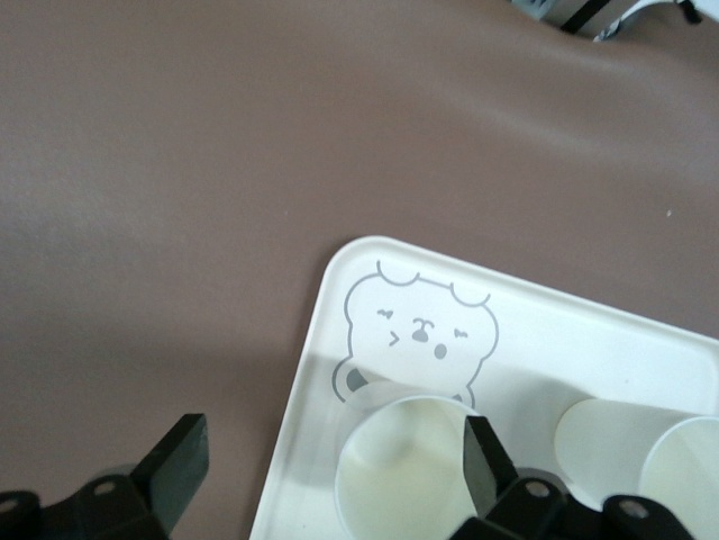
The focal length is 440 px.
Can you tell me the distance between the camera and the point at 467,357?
0.912ft

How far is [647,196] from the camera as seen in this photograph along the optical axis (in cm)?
31.2

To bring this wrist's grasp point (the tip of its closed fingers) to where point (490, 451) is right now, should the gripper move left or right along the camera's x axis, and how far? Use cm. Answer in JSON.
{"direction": "right", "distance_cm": 4.7}

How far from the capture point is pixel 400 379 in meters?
0.269

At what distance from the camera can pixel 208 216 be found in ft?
0.850

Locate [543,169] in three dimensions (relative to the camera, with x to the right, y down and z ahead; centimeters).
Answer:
(12.4, -7.3, 29.9)

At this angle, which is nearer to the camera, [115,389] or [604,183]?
[115,389]

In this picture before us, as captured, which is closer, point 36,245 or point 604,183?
point 36,245

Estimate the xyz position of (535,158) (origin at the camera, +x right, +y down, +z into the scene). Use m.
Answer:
(0.118, -0.080, 0.298)

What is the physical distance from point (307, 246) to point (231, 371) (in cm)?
8.7

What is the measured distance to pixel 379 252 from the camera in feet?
0.888

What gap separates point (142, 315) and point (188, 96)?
0.133 metres

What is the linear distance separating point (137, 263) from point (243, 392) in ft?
0.316

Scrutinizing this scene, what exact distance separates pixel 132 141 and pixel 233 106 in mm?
62

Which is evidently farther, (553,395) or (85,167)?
(553,395)

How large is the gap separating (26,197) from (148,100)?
0.287 feet

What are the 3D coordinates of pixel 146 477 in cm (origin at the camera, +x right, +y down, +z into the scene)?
(-5.8, 5.4, 11.5)

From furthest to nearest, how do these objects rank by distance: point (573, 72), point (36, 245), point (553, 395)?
point (573, 72) > point (553, 395) > point (36, 245)

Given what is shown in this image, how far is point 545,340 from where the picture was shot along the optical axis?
0.288m

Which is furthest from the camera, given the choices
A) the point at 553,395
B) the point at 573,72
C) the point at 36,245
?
the point at 573,72

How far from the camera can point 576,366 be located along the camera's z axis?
0.291 metres

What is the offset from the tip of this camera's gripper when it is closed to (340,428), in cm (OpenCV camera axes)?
(-0.2, 2.6, 8.6)

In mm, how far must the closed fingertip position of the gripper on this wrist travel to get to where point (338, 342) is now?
102

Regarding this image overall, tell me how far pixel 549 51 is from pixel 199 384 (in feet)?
1.055

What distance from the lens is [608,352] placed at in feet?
0.972

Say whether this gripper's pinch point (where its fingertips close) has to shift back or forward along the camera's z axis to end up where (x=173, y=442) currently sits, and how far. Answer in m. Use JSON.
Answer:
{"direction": "back", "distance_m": 0.035}

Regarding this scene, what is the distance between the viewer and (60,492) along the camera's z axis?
0.237 metres
